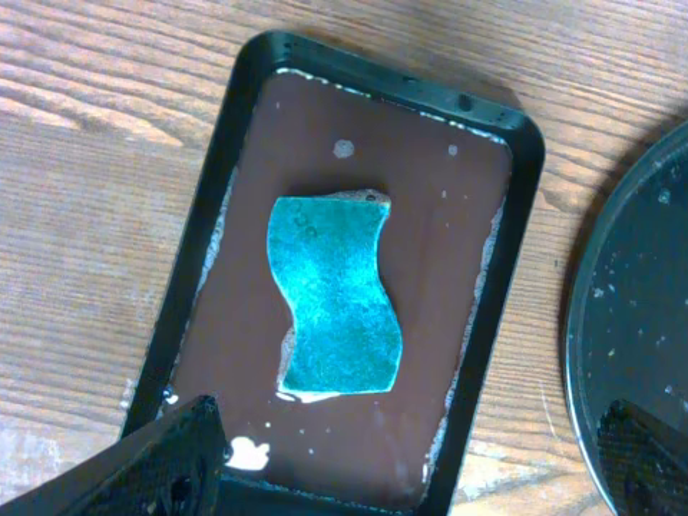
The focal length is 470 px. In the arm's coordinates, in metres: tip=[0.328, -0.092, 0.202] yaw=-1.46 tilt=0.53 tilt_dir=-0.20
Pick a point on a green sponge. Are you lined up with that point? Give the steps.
Green sponge: pixel (343, 359)
Spot straight below the gripper: (356, 328)
Gap right in the image ≈ -0.007 m
Gap up in the image ≈ -0.018 m
Image right, in the arm's axes = (cos(yaw), sin(yaw)) = (cos(-1.46), sin(-1.46)) = (0.111, -0.994)
Image up, in the arm's axes = (-sin(yaw), cos(yaw)) = (0.994, 0.111)
Move = gap right * image right + gap up * image up = -0.007 * (0.111, -0.994) + (-0.018) * (0.994, 0.111) = (-0.019, 0.005) m
Goal = tip + move = (0.328, -0.092) + (-0.019, 0.005) = (0.309, -0.087) m
Distance to move = sqrt((-0.019)^2 + 0.005^2) = 0.01965 m
Lined up (within 0.02 m)? 0.01965 < 0.02, so yes
